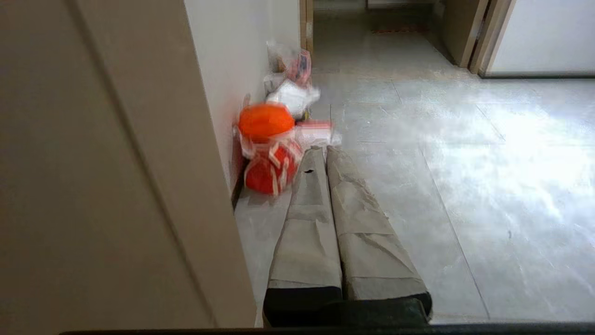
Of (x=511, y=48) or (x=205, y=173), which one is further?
(x=511, y=48)

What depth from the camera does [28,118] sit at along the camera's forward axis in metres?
0.179

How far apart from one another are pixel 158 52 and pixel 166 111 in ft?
0.188

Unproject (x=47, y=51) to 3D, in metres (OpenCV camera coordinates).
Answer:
(-0.155, -0.075, 0.185)

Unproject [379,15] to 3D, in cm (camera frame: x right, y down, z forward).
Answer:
(92.5, -178.9, 341.8)

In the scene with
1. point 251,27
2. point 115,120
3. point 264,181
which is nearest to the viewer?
point 115,120

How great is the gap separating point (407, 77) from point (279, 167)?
1398 millimetres

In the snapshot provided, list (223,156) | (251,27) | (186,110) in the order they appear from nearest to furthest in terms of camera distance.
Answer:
1. (186,110)
2. (223,156)
3. (251,27)

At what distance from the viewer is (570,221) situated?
1.009 metres

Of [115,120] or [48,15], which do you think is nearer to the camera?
[48,15]

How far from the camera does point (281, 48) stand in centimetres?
174.6

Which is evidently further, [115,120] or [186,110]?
[186,110]

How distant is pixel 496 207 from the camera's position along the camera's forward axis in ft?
3.504

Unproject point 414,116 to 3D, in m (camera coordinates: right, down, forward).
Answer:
(0.615, -0.299, 1.591)

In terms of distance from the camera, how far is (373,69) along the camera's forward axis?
2133mm

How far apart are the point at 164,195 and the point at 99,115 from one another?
0.360 feet

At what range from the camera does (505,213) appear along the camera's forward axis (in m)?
1.043

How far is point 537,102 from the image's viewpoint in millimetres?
1678

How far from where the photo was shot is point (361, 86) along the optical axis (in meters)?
1.909

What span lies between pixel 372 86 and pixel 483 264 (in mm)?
1302

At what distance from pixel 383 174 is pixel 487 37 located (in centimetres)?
132.8

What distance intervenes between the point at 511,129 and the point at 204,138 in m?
1.581

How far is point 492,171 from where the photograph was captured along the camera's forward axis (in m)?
1.219
